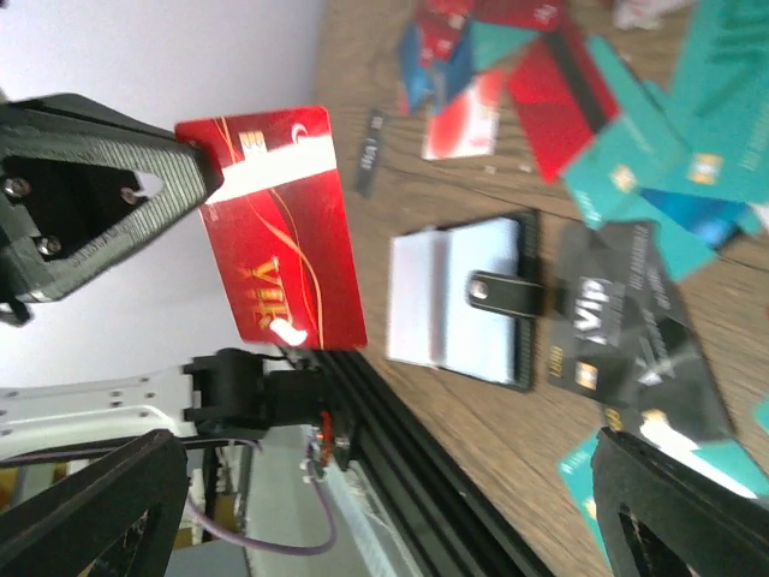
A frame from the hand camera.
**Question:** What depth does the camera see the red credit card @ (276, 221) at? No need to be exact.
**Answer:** 15 cm.

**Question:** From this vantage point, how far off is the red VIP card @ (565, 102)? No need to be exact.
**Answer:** 25 cm.

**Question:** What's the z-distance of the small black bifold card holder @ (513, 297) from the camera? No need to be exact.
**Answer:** 25 cm.

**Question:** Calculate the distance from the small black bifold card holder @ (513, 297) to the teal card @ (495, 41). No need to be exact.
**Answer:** 17 cm.

